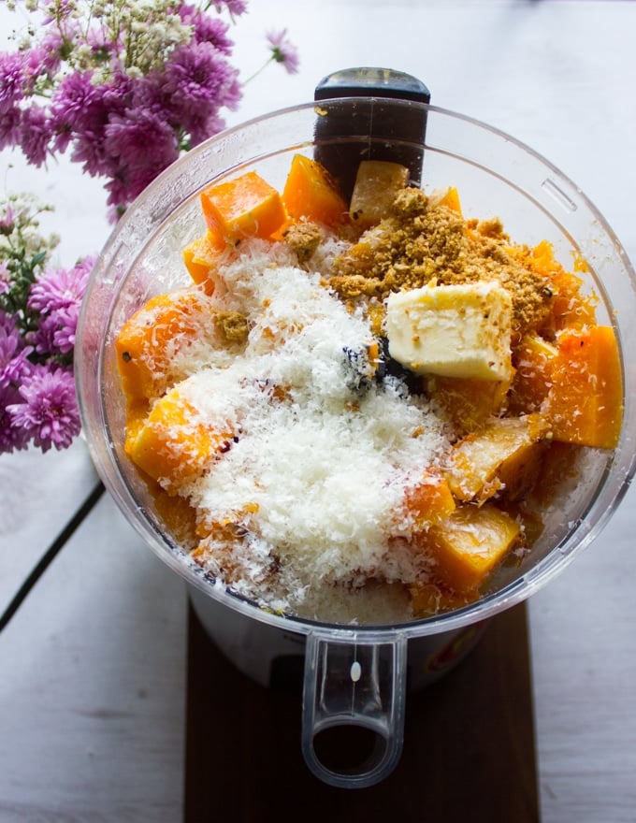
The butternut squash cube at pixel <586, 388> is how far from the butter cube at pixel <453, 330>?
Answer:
Approx. 0.049 m
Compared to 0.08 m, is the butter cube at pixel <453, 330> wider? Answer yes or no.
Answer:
No
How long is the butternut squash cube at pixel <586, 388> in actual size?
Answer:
Approx. 0.040 m
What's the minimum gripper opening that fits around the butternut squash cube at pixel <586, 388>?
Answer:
Approx. 0.024 m
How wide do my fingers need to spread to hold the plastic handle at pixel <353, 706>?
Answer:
Approx. 0.032 m
